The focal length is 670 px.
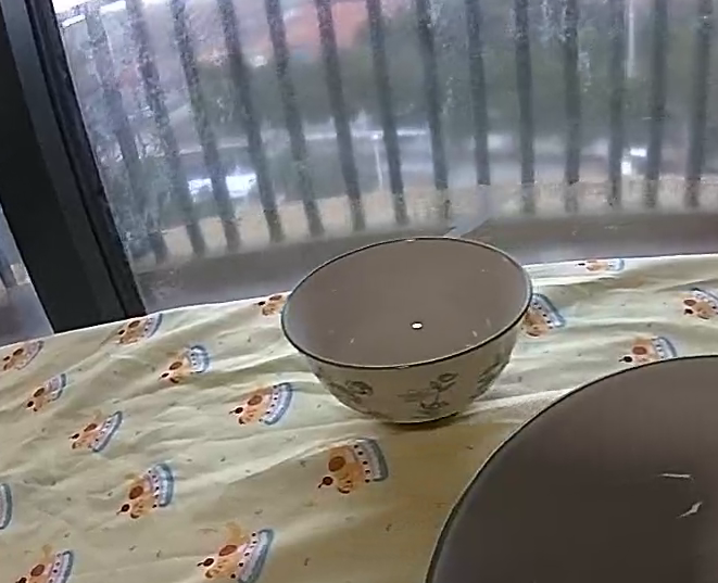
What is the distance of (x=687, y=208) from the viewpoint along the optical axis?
632 millimetres

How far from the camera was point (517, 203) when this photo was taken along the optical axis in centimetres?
65.1

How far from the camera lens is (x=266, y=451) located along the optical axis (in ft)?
1.155

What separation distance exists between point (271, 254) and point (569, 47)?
0.359 m

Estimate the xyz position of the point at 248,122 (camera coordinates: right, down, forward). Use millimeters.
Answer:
(-108, -166, 627)

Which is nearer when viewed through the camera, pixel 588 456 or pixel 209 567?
pixel 588 456

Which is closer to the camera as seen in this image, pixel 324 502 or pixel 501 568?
pixel 501 568

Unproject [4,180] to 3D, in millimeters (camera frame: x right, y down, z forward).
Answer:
(-345, -125, 586)

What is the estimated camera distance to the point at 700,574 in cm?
12.9

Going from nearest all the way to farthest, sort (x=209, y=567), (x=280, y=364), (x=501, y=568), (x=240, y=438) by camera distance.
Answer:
(x=501, y=568), (x=209, y=567), (x=240, y=438), (x=280, y=364)

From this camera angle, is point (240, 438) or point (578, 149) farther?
point (578, 149)

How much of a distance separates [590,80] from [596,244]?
0.177 m

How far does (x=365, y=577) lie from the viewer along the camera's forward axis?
26.8 centimetres

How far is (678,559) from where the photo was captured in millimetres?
131

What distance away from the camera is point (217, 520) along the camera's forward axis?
1.022 ft

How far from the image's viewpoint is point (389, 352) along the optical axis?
36.6cm

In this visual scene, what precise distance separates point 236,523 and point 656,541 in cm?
22.6

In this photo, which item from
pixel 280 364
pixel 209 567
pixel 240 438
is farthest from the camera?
pixel 280 364

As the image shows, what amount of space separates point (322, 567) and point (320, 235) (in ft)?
1.460

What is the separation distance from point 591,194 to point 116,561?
0.539 m

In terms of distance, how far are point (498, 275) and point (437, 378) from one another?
0.087m

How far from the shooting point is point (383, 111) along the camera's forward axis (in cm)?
61.5

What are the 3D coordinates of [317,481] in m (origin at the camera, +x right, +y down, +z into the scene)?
(-0.022, 0.094, 0.325)
